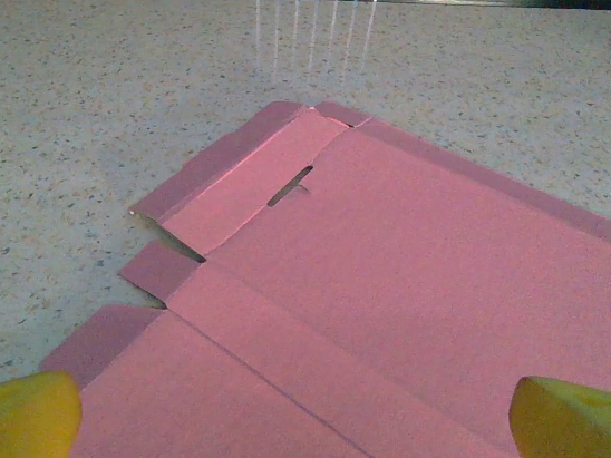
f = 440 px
distance camera the spot at pixel (x=167, y=415)
15.3 centimetres
Need depth of the spot at pixel (x=97, y=86) from the camera.
29.1 centimetres
How far is it from the spot at pixel (x=97, y=86) over to the spot at pixel (x=570, y=225)?
30.3 centimetres
